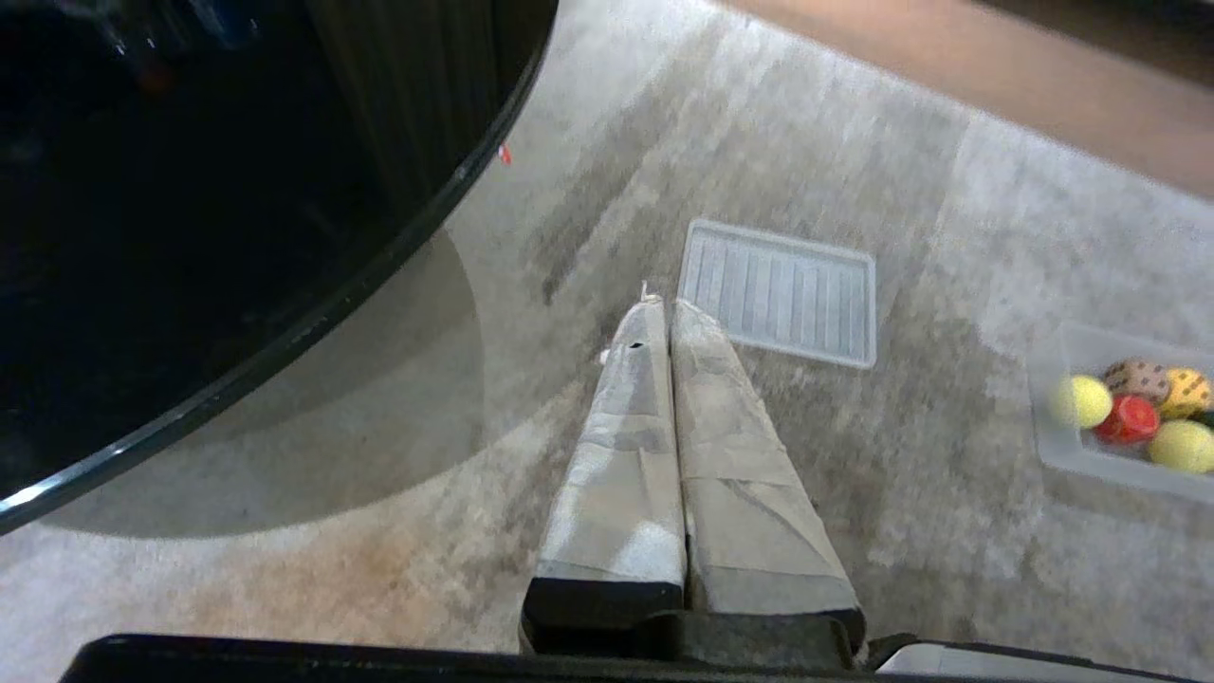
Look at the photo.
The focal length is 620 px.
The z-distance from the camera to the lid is 848 mm.
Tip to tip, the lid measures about 278 mm.
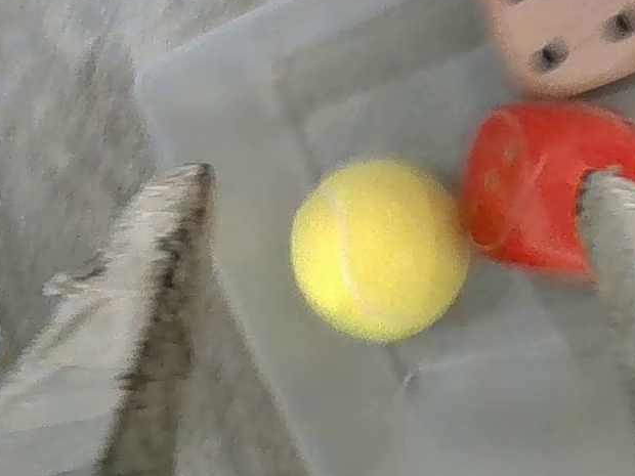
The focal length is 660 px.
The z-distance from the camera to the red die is 209 mm.
